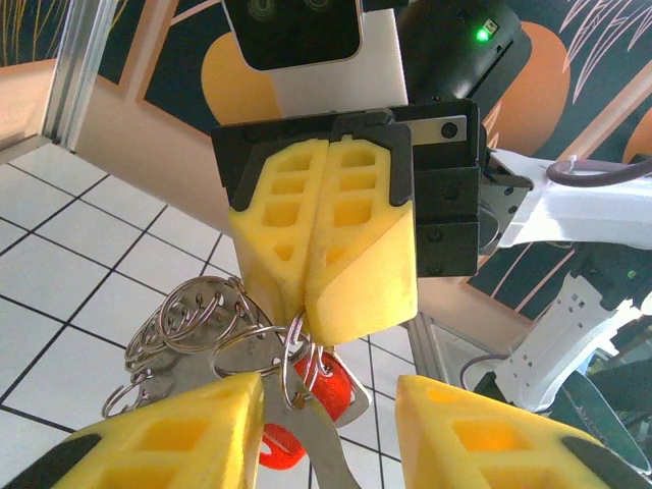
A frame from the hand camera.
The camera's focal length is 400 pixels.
- gripper translation to the key at <336, 395>: Right by 0.2 centimeters, then down by 1.1 centimeters, then forward by 0.9 centimeters
